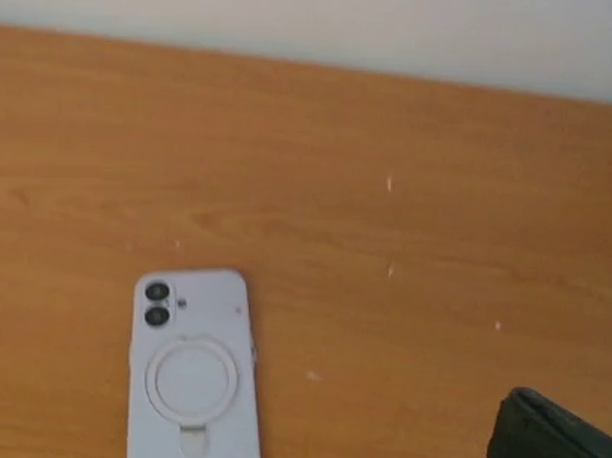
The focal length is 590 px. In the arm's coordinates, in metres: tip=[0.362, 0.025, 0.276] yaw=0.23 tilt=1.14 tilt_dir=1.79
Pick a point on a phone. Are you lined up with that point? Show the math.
Phone: pixel (193, 415)
Spot straight below the gripper: below the picture
Gap right in the picture ≈ -0.015 m
Gap up in the picture ≈ 0.080 m
Picture right, in the arm's axes = (cos(yaw), sin(yaw)) = (cos(0.23), sin(0.23)) = (0.974, 0.228)
Picture up, in the arm's axes = (-sin(yaw), cos(yaw)) = (-0.228, 0.974)
Move = gap right × picture right + gap up × picture up = -0.015 × (0.974, 0.228) + 0.080 × (-0.228, 0.974) = (-0.033, 0.074) m
Goal = tip + move = (0.362, 0.025) + (-0.033, 0.074) = (0.329, 0.099) m
Length of the move = √((-0.033)² + 0.074²) = 0.081 m
Lined up (within 0.02 m)? 0.081 ≥ 0.02, so no
